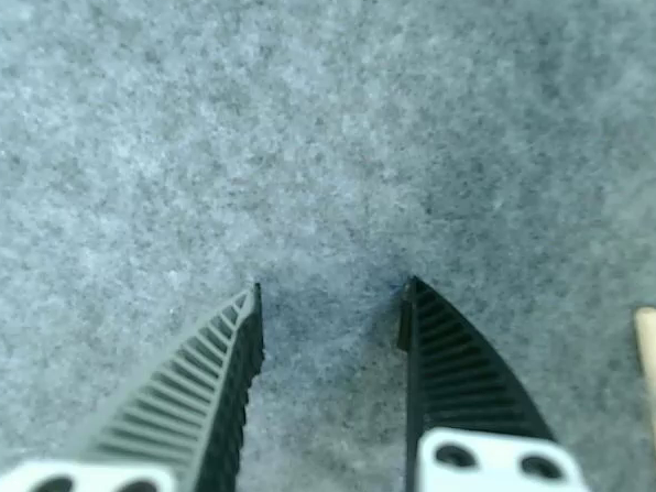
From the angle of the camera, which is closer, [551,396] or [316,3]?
[316,3]

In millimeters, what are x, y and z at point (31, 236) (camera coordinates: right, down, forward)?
(-65, -2, 108)

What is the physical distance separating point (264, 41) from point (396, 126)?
0.104ft

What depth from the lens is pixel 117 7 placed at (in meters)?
0.098

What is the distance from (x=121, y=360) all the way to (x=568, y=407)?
0.114 m

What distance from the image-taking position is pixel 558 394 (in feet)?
0.426

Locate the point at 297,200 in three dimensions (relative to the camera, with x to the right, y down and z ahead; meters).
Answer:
(-0.007, -0.010, 0.108)

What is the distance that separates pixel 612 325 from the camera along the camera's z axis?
124mm

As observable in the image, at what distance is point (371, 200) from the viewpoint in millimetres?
109

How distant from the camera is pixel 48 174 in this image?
0.105 metres

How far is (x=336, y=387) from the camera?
0.407 ft

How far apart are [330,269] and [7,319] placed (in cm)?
7.5

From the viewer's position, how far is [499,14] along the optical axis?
98 millimetres

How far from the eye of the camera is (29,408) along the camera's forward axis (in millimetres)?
121

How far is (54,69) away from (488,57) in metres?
0.088

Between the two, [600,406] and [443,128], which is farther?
[600,406]

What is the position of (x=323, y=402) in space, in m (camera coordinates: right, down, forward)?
(-0.001, 0.039, 0.125)

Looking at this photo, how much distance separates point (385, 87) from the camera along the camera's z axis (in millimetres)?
102

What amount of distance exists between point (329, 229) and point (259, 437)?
2.26 inches

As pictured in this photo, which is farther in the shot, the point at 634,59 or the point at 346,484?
the point at 346,484

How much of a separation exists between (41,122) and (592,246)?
12.4 cm
